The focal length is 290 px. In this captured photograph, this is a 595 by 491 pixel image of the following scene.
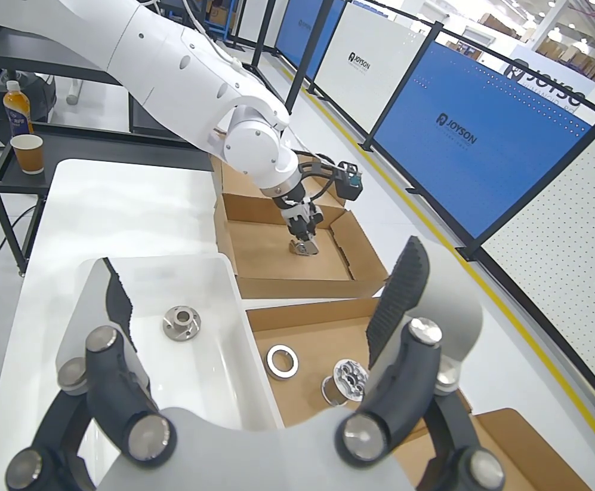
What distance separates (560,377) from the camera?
0.94m

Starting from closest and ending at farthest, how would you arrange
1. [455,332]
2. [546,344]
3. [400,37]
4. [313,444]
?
[313,444], [455,332], [546,344], [400,37]

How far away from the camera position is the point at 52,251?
397 millimetres

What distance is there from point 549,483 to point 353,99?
186.6 cm

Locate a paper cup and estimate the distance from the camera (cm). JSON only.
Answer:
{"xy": [27, 153], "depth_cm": 57.9}

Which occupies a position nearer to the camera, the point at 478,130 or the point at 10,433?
the point at 10,433

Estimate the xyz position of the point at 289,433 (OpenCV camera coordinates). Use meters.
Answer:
(-0.002, 0.038, 0.060)

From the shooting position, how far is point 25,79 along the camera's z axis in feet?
2.62

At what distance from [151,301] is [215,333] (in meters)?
0.10

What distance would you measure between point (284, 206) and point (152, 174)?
30.7 cm

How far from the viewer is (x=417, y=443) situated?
13.84 inches

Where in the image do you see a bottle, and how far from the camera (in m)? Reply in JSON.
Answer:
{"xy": [18, 116], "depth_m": 0.570}

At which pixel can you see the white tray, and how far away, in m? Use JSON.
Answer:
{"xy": [166, 262], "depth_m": 0.393}

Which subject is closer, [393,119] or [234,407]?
[234,407]

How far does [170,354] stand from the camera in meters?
0.38

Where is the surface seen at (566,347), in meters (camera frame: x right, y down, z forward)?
(0.909, 0.349, 0.992)

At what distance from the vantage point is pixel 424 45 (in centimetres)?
138.9

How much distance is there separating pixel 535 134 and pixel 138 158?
1423mm

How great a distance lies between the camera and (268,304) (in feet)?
1.65

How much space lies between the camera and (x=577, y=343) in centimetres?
96.2
